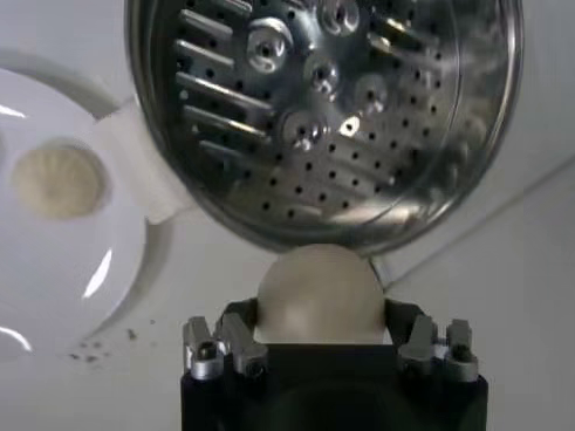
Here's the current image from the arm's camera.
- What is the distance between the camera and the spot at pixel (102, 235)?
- Approximately 460 mm.
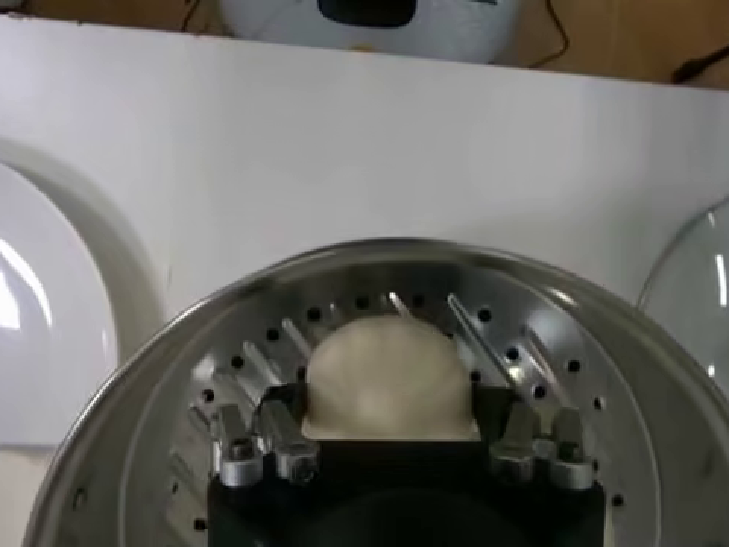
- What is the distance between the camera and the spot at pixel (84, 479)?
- Approximately 202 mm.
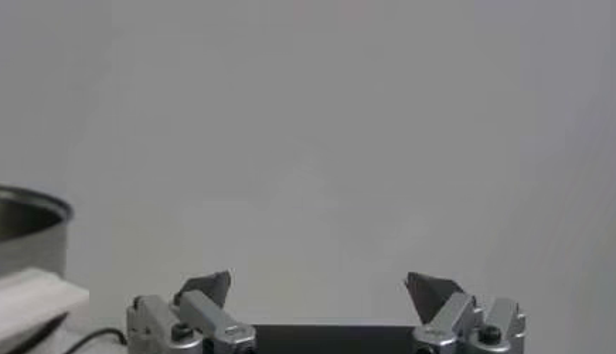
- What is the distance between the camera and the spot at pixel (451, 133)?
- Approximately 489 mm.
